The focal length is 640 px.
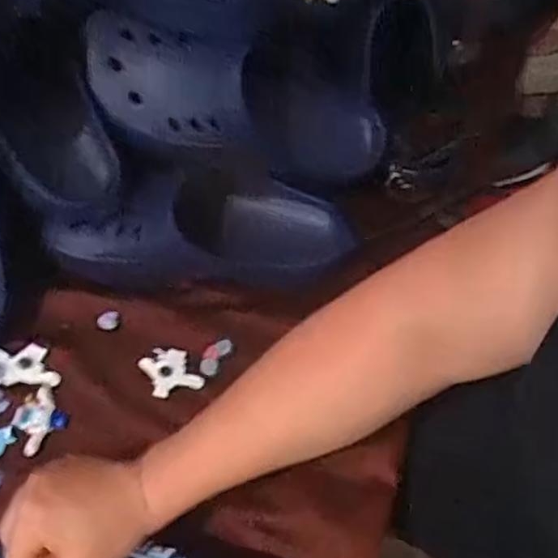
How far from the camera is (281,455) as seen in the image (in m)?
0.410

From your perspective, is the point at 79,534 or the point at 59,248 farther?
the point at 59,248

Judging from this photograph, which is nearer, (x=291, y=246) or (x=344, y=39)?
(x=291, y=246)

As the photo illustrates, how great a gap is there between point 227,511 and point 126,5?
0.408 metres

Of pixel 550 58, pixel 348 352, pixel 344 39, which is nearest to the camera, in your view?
pixel 348 352

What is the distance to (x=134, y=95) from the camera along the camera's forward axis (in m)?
0.549

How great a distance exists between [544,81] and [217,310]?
569mm

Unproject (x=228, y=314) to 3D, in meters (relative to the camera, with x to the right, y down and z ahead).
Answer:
(-0.046, 0.033, 0.590)

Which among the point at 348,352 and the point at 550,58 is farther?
the point at 550,58

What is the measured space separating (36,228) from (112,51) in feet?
0.549

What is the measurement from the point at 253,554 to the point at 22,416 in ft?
0.759

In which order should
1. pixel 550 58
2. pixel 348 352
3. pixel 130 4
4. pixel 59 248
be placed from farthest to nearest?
pixel 550 58 → pixel 59 248 → pixel 130 4 → pixel 348 352

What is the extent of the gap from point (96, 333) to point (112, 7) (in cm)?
27.5

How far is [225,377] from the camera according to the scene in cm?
56.4

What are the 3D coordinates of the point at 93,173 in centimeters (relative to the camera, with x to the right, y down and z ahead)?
(-15.5, -8.8, 54.6)

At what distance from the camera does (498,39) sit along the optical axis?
759mm

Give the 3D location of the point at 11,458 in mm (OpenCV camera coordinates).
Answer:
(-223, 151, 541)

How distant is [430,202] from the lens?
24.38 inches

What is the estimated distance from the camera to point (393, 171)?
24.14 inches

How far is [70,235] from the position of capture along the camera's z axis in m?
0.576

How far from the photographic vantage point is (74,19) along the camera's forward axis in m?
0.525

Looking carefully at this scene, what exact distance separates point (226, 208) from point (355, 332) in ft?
0.767

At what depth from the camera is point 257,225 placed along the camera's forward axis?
0.580 meters
